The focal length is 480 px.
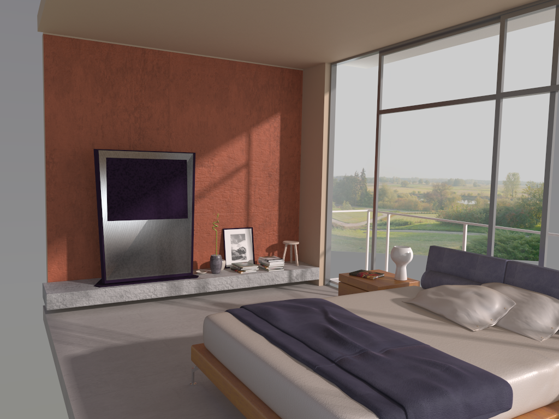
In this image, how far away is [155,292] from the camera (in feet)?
19.0

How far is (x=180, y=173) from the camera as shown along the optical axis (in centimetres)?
601

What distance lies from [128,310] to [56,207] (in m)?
1.49

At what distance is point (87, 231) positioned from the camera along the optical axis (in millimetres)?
5904

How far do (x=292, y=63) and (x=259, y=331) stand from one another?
458 centimetres

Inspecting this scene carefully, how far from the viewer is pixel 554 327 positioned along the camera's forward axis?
333cm

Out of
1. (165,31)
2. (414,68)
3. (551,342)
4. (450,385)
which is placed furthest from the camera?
(414,68)

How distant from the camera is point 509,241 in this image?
22507 millimetres

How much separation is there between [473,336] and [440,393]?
3.43 feet

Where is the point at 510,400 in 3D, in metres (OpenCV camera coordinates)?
(1.22, 1.01, 2.56)

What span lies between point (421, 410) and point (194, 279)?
4151 millimetres

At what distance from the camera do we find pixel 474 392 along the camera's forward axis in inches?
96.6

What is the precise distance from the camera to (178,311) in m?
5.62

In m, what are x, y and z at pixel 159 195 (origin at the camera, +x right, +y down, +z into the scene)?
(-1.46, -0.17, 5.88)

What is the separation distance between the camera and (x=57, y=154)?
5.67 meters

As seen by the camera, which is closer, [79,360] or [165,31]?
[79,360]

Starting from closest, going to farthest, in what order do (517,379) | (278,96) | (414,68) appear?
(517,379) < (278,96) < (414,68)

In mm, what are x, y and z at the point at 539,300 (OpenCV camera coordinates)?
(1875, 659, 3490)

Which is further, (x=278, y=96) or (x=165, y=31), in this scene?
(x=278, y=96)

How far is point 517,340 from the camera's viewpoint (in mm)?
3230

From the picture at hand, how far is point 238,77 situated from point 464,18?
3115mm

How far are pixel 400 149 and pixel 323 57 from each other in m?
17.4

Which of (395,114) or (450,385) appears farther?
(395,114)
